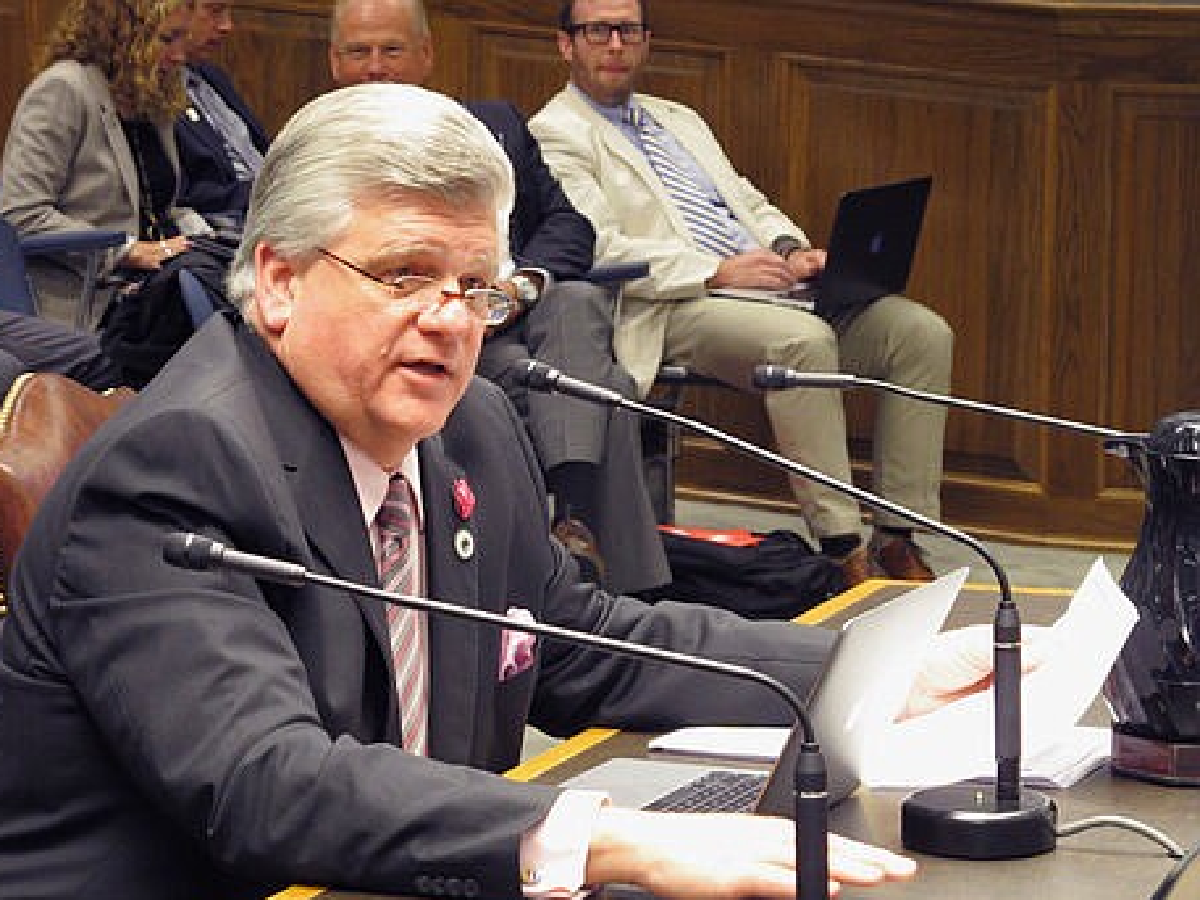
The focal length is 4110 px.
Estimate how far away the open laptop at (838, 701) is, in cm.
308.2
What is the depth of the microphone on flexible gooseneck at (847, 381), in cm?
357.1
